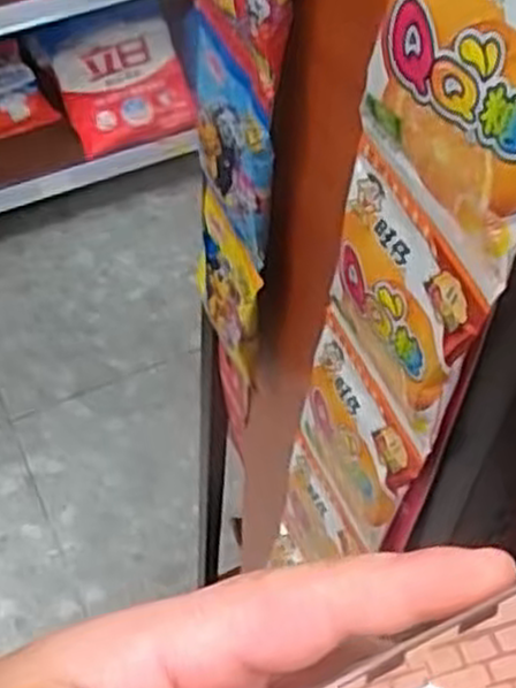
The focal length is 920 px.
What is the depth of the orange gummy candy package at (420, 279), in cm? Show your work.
Opposite edges: (360, 138), (426, 456)
Real size ≈ 12.9 cm
Apparent size = sqrt((426 - 360)^2 + (456 - 138)^2) = 325 px
Depth = focal length * real size / apparent size = 920 * 12.9 / 325 = 36.5 cm
